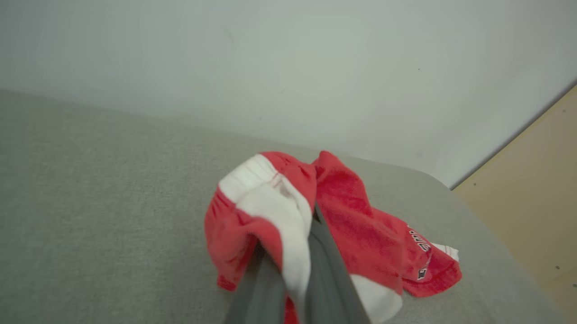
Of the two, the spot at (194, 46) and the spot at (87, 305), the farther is the spot at (194, 46).
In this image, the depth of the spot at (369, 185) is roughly 41.4 centimetres.
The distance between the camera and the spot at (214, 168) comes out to 26.5 centimetres.
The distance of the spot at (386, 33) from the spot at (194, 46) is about 47.2 centimetres.
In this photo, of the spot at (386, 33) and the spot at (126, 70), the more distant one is the spot at (386, 33).
